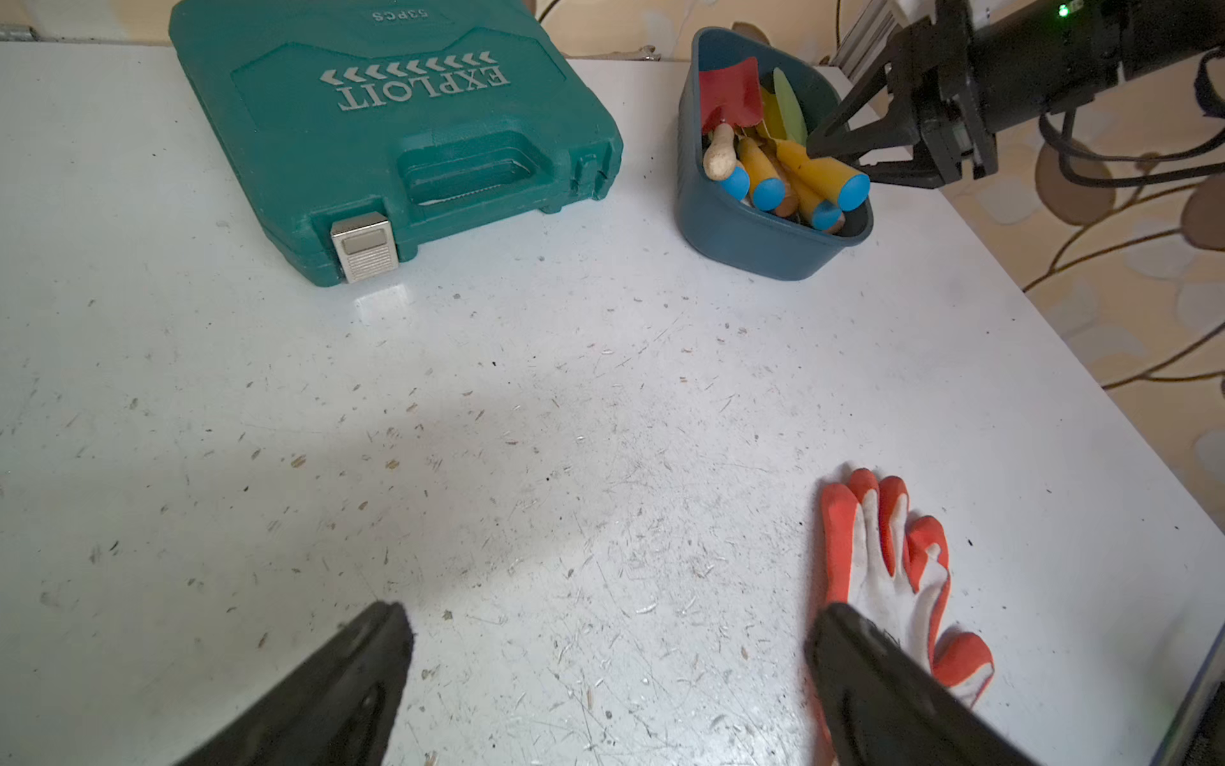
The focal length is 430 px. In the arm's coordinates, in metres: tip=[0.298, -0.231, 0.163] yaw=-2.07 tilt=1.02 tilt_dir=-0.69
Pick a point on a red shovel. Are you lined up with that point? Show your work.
Red shovel: at (729, 89)
Spot straight below the gripper: (525, 634)
Error right in the image ~ 0.136 m
Error up in the image ~ 0.410 m
Image right, in the arm's axes = (cos(yaw), sin(yaw)) = (cos(-2.07), sin(-2.07)) = (-0.479, -0.878)
Image up, in the arm's axes = (-sin(yaw), cos(yaw)) = (0.878, -0.479)
Move = error right * image right + error up * image up = 0.136 * (-0.479, -0.878) + 0.410 * (0.878, -0.479) = (0.295, -0.316) m
New position = tip + move = (0.298, -0.231) + (0.295, -0.316) = (0.593, -0.547) m
Distance to move = sqrt(0.295**2 + (-0.316)**2) = 0.432 m
Lined up (within 0.02 m)? 0.432 >= 0.02, so no
